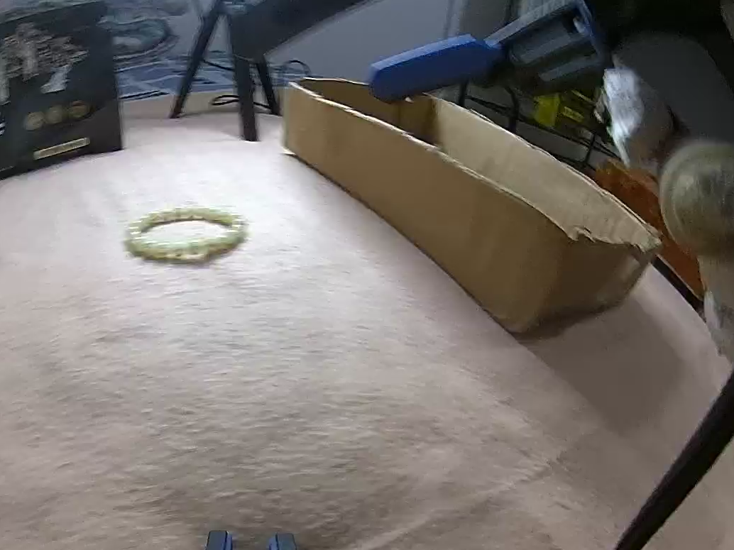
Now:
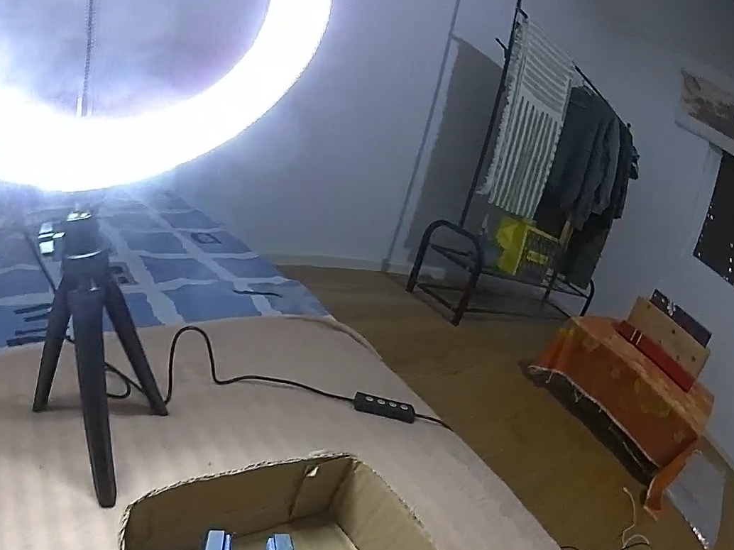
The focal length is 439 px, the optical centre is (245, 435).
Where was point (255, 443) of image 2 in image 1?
hidden
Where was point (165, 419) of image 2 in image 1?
[283, 114]
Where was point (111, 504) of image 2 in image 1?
[255, 139]
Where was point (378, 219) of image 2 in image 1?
hidden
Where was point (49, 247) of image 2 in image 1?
out of view
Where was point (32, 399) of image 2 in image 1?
[168, 112]
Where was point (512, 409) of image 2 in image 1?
hidden
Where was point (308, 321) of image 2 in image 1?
hidden
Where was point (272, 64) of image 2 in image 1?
out of view
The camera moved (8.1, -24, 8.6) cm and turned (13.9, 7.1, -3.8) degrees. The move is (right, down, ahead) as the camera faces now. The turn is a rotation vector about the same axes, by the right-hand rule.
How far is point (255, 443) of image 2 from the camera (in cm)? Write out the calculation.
Same point in image 1: hidden, so can't triangulate
Depth by eye ≈ 38.7 cm
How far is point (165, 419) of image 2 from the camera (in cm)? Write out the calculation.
Same point in image 1: (283, 114)
Lens distortion: too large to triangulate
Depth by eye ≈ 39.3 cm
